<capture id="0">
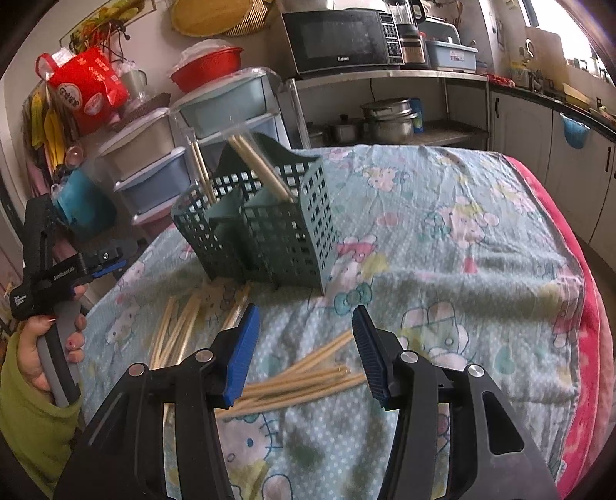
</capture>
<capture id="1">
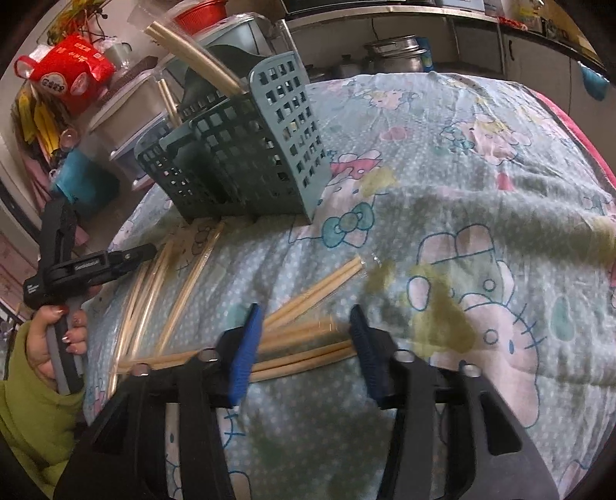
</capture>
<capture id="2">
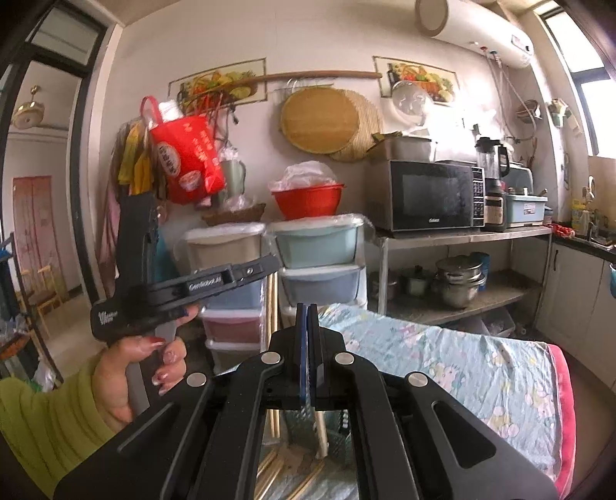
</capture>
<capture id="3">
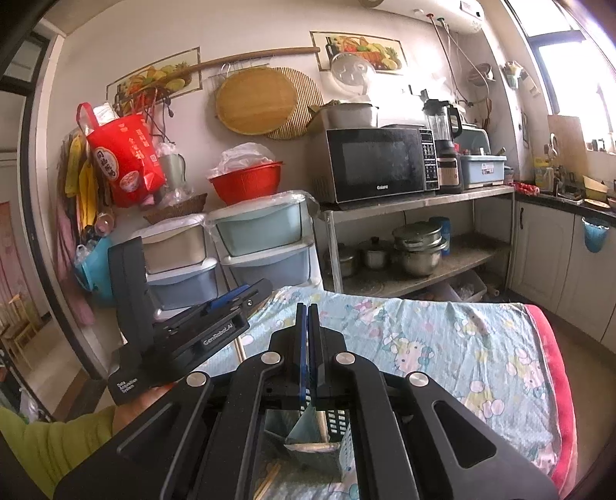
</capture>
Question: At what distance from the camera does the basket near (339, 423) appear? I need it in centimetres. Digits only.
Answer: 24.9

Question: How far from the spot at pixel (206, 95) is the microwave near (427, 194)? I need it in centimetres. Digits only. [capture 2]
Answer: 117.0

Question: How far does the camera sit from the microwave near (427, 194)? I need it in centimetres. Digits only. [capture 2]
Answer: 76.6

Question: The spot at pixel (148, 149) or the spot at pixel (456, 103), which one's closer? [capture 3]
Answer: spot at pixel (148, 149)

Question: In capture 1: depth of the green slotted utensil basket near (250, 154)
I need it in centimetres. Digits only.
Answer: 14.9

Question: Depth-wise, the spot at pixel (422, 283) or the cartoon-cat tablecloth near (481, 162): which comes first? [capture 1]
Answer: spot at pixel (422, 283)

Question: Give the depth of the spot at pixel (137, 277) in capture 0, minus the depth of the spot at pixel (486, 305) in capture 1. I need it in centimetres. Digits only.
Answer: 27.0

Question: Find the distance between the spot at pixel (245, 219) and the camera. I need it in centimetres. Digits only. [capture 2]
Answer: 85.1

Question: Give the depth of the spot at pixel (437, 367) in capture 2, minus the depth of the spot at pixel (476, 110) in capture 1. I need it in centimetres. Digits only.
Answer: 22.0

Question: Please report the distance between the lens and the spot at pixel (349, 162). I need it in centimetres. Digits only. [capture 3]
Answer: 74.1

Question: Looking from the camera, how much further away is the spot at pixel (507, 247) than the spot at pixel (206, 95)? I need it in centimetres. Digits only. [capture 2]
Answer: 20.9

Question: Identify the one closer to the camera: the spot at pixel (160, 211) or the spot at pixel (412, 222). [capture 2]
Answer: spot at pixel (412, 222)

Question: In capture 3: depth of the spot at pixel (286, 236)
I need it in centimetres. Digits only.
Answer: 80.5

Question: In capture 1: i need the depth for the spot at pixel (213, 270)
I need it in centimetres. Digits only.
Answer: 18.7

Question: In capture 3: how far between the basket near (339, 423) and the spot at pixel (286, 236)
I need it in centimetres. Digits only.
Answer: 63.2

